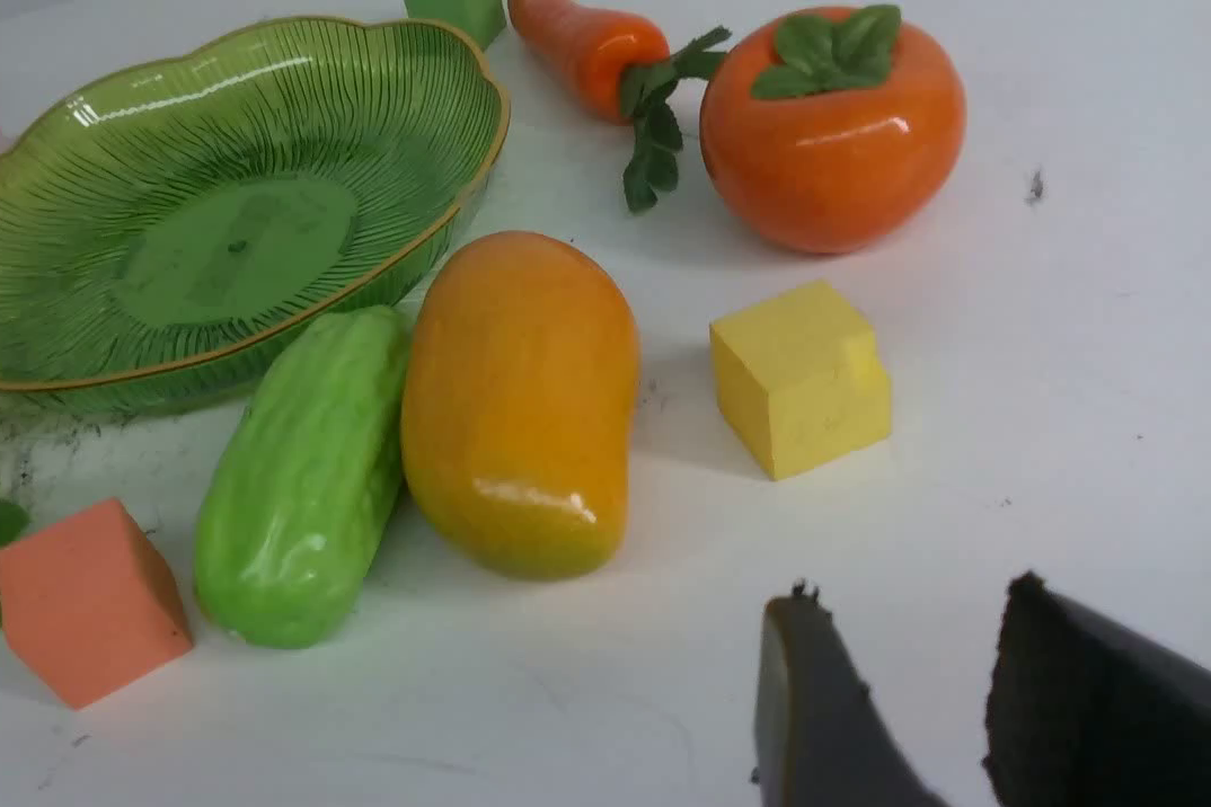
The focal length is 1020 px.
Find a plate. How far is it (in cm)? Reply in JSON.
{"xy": [236, 195], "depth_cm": 45.9}
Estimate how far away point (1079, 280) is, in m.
0.31
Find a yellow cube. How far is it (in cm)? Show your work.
Position in the image: (802, 381)
Edges: (769, 300), (832, 459)
Apparent span = sqrt((832 - 769)^2 + (459 - 300)^2) = 171 px
Actual span ≈ 4.7 cm
Distance from the camera = focal length * actual span / apparent span = 1020 * 4.7 / 171 = 28.0 cm
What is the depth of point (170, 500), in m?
0.33
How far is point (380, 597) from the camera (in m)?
0.28
